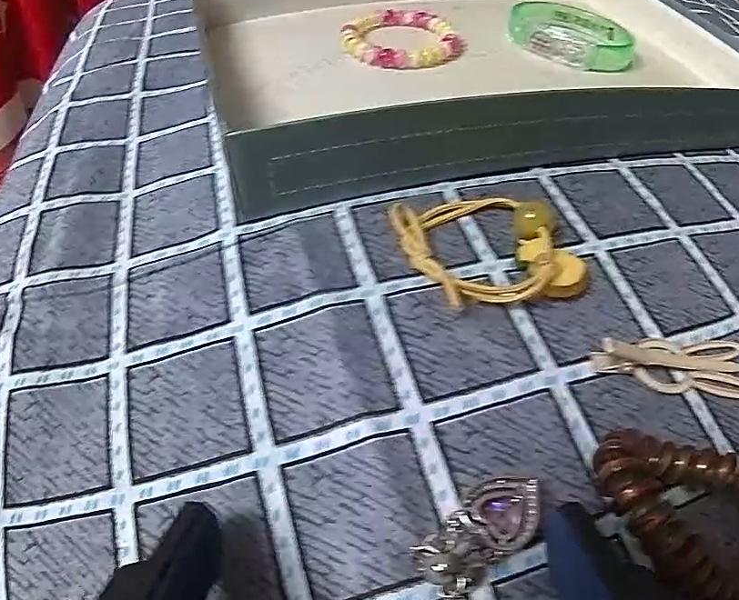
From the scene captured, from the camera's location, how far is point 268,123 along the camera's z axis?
0.741ft

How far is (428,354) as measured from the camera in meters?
0.150

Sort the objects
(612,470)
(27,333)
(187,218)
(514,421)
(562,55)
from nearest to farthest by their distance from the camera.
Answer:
(612,470)
(514,421)
(27,333)
(187,218)
(562,55)

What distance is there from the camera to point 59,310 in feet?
0.538

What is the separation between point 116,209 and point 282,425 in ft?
0.388

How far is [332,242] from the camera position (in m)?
0.180

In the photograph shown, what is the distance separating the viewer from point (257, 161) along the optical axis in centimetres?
17.0

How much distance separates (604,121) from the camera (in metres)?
0.198

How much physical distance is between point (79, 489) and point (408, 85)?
211 mm

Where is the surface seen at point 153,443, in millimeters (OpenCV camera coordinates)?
(-57, 36, 135)

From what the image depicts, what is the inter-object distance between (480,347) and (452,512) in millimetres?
48

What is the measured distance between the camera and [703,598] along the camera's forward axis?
94mm

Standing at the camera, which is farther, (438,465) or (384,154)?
(384,154)

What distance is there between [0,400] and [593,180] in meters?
0.221

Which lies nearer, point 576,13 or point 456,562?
point 456,562

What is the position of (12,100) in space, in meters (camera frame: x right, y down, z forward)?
(-0.529, -0.313, 0.680)

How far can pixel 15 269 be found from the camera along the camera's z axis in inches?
6.87
